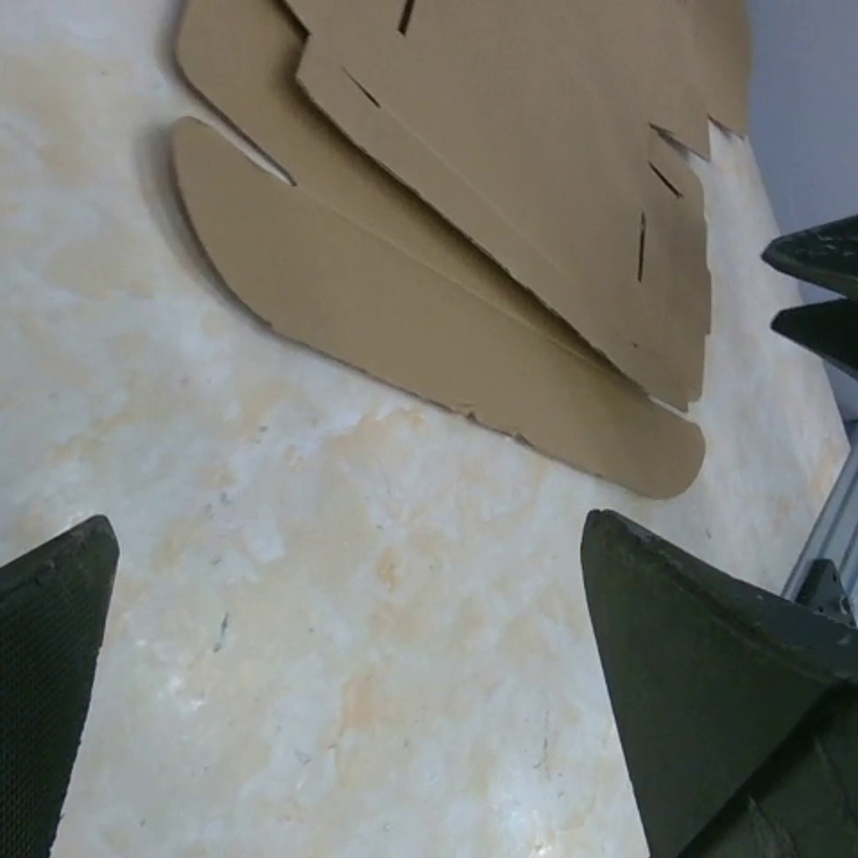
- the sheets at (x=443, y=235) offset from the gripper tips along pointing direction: 20.1 cm
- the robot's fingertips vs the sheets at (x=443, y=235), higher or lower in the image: lower
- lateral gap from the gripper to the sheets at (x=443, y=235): right by 3.9 cm
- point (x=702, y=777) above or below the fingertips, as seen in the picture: below
